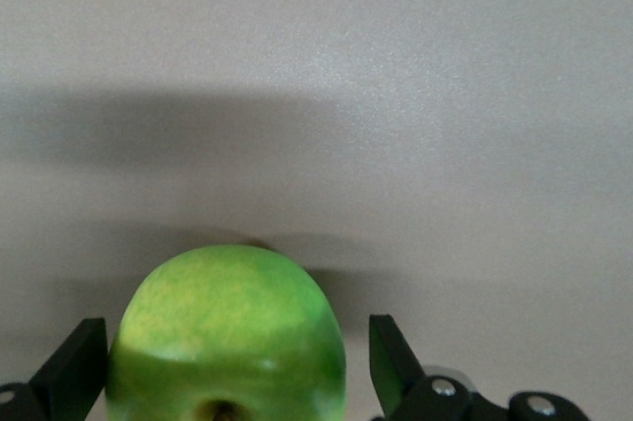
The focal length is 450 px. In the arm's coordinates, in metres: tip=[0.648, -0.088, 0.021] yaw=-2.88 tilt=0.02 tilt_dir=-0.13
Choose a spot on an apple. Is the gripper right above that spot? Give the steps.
Apple: pixel (228, 348)
Going straight down, the gripper lands at: (238, 325)
Gap right in the picture ≈ 0.000 m
Gap up in the picture ≈ 0.011 m (measured parallel to the ground, though from here the point appears below the landing spot)
Picture right, in the arm's axes = (cos(yaw), sin(yaw)) = (cos(-2.88), sin(-2.88)) = (-0.966, -0.259)
Picture up, in the arm's axes = (-sin(yaw), cos(yaw)) = (0.259, -0.966)
Move = gap right × picture right + gap up × picture up = 0.000 × (-0.966, -0.259) + 0.011 × (0.259, -0.966) = (0.003, -0.011) m
Target = tip + move = (0.648, -0.088) + (0.003, -0.011) = (0.651, -0.099) m
Length of the move = √(0.003² + (-0.011)²) = 0.011 m
Lined up (within 0.02 m)? 0.011 < 0.02, so yes
